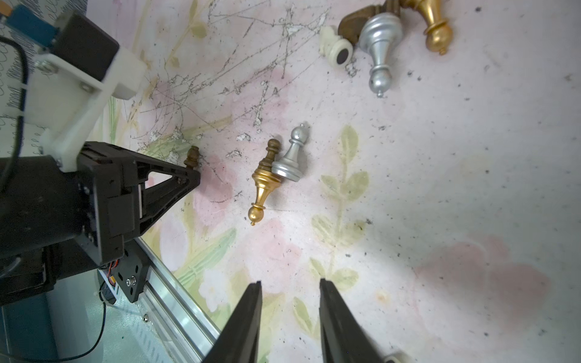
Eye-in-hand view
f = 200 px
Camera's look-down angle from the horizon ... 62 deg
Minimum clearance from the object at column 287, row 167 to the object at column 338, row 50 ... 0.04 m
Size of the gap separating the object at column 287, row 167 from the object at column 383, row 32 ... 0.05 m
